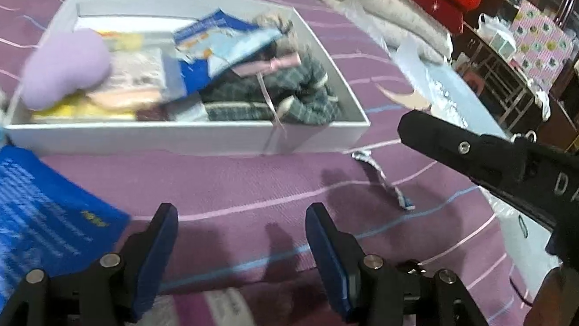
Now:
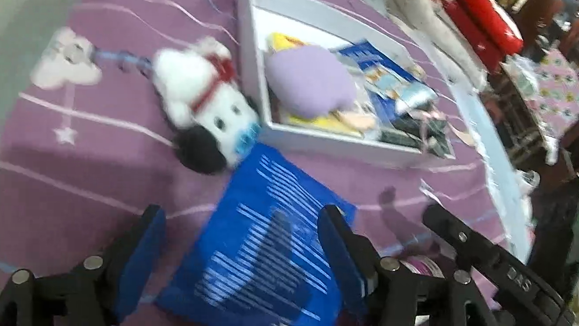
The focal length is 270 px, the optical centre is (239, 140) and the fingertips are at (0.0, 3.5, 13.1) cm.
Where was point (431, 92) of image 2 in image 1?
[277, 35]
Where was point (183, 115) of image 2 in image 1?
out of view
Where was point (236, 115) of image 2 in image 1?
out of view
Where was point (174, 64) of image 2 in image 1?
out of view
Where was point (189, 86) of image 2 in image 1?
out of view
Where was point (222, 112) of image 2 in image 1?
out of view
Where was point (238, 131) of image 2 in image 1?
out of view
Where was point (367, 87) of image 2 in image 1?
[169, 56]
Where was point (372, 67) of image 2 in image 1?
[199, 33]
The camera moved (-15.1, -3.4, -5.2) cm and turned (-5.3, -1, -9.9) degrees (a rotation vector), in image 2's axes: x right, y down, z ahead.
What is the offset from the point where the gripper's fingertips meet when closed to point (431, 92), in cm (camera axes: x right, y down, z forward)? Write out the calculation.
Match in image 1: (277, 35)
Lens distortion: too large to triangulate
Depth ≈ 21.4 cm
Right of the camera ≈ 18.9 cm
Down from the camera ≈ -4.8 cm
From the fingertips = (right, down, depth) - fingertips = (18.9, -4.8, 21.4) - (0.0, 3.5, 13.1) = (18.9, -8.3, 8.3) cm
Is that point where the fingertips would close? no
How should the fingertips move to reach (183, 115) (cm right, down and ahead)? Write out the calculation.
Match in image 1: out of view, so can't triangulate
Depth ≈ 14.1 cm
Right of the camera = (x - centre x) * depth / focal length = (183 - 239) * 14.1 / 270 = -2.9 cm
Down from the camera = (y - centre y) * depth / focal length = (115 - 140) * 14.1 / 270 = -1.3 cm
From the fingertips = (right, down, depth) - fingertips = (-2.9, -1.3, 14.1) - (0.0, 3.5, 13.1) = (-2.9, -4.8, 1.0) cm
Is that point where the fingertips would close? no
